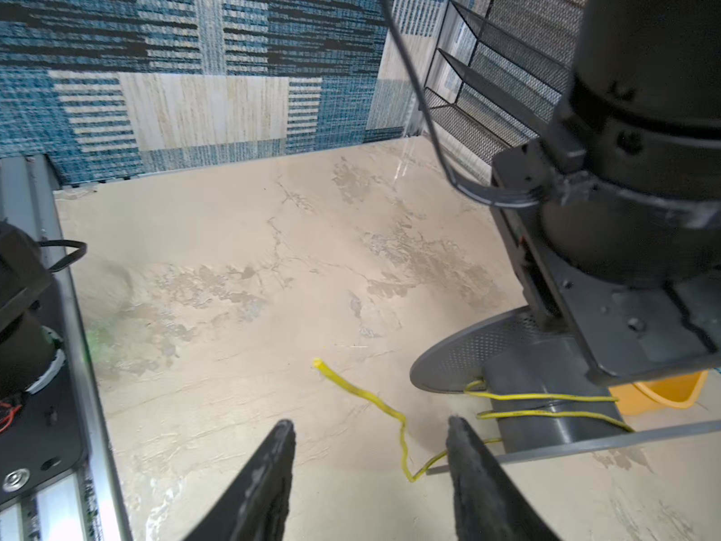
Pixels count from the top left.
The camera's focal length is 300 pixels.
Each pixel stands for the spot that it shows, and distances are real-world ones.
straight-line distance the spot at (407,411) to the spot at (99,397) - 28 centimetres
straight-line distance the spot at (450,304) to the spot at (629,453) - 25 centimetres
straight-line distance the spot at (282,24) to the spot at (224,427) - 55 centimetres
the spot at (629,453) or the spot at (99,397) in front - the spot at (99,397)
